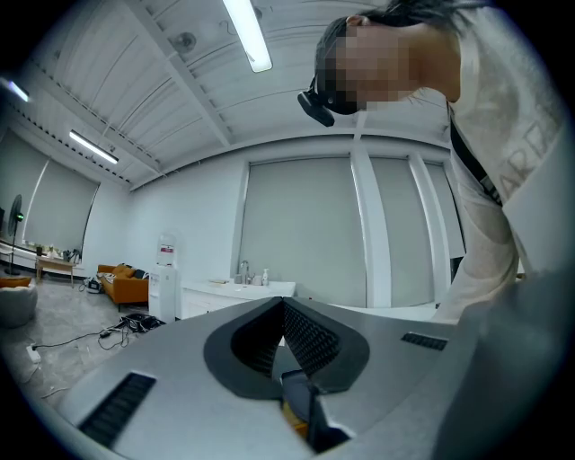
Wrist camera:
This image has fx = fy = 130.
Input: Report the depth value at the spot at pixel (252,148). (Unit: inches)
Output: Roughly 77.8 inches.
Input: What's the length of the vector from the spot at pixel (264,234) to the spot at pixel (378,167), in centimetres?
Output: Roughly 196.6 centimetres.
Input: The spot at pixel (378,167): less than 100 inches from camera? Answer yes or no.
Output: Yes.
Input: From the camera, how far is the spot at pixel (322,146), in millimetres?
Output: Roughly 1755 millimetres.
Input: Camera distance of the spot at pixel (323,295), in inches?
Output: Roughly 57.1 inches.
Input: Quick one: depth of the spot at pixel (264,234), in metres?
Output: Roughly 1.753 metres.
